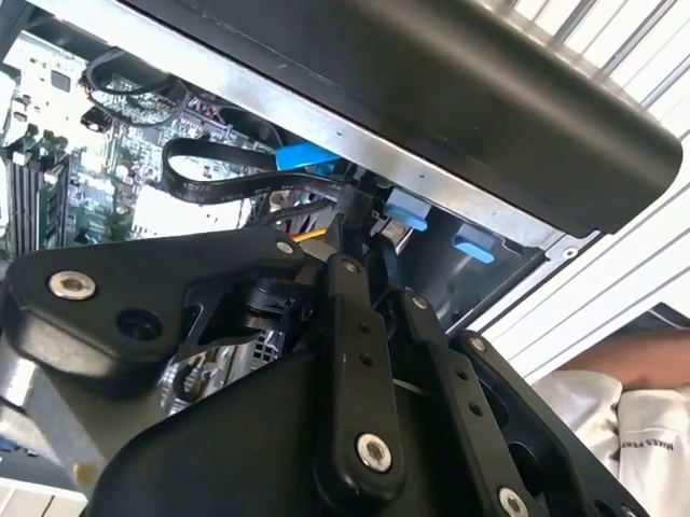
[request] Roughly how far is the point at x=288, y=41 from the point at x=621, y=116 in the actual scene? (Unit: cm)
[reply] 9.8 cm
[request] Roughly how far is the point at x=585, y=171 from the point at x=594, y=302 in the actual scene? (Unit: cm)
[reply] 34.9 cm
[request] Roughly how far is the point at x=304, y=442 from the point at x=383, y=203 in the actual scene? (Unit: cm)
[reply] 10.5 cm
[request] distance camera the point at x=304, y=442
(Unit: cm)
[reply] 6.9 cm
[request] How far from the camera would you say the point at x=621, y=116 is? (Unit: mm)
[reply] 124 mm
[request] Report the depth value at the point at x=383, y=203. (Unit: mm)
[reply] 158 mm
